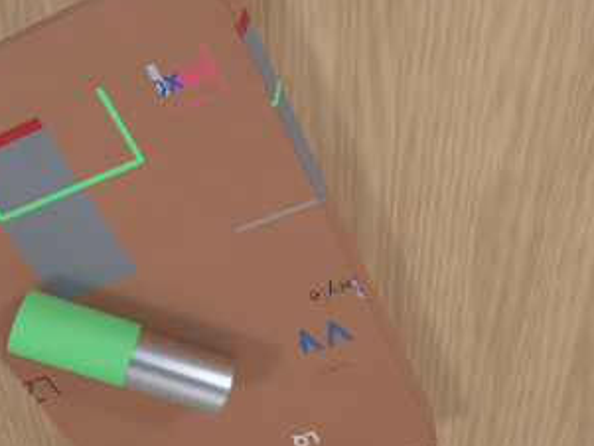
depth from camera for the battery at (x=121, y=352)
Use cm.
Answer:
The depth is 23.2 cm.
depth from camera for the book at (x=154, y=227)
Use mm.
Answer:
The book at (x=154, y=227) sits about 230 mm away.
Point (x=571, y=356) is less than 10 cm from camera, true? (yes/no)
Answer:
no
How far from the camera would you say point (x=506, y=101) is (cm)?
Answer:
22.5 cm from the camera.
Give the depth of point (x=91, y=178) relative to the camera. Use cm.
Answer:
That's 22.2 cm.
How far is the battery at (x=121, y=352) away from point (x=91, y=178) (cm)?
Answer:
Just about 5.5 cm.
